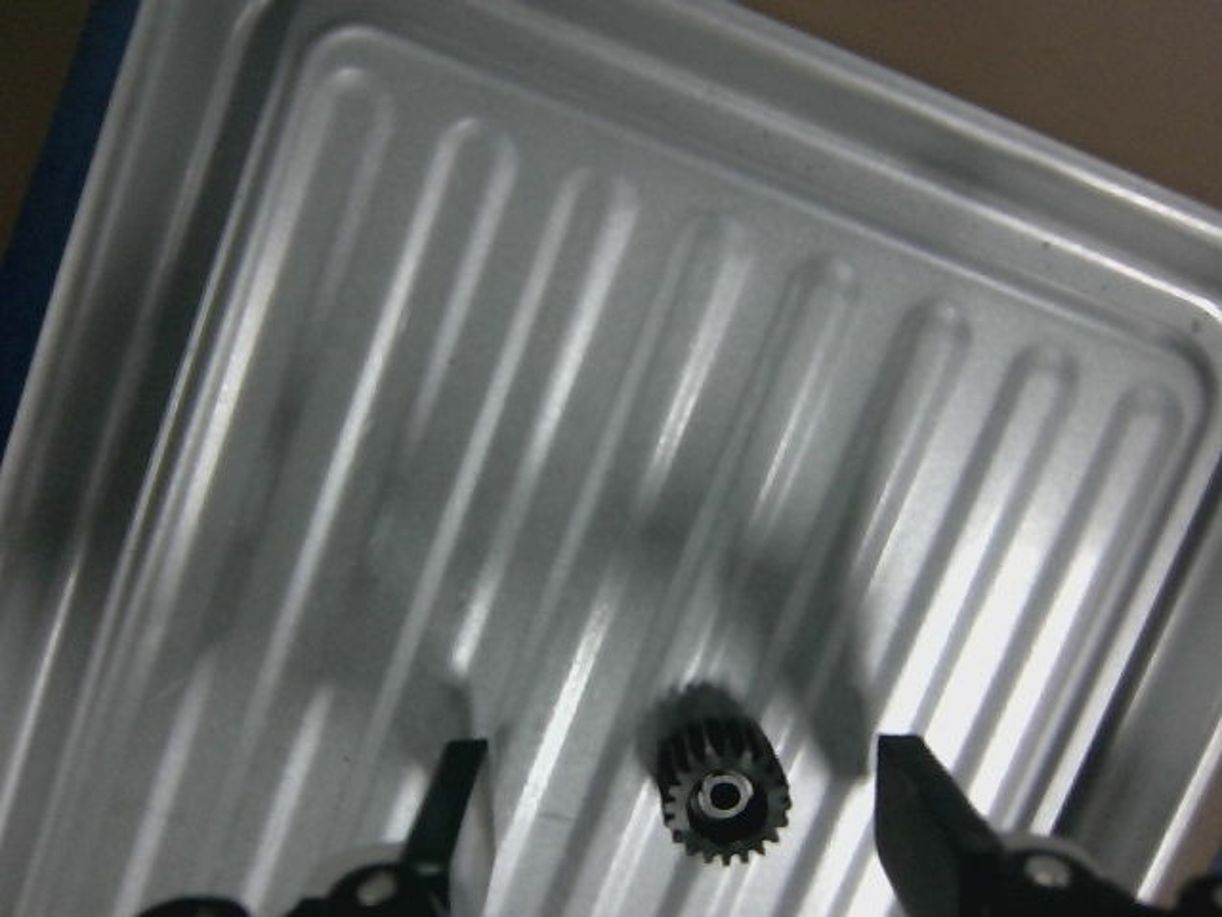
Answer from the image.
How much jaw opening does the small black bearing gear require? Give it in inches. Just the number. 0.8
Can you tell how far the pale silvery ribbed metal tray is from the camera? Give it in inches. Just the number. 5.8
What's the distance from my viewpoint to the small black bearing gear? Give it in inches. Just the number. 5.9
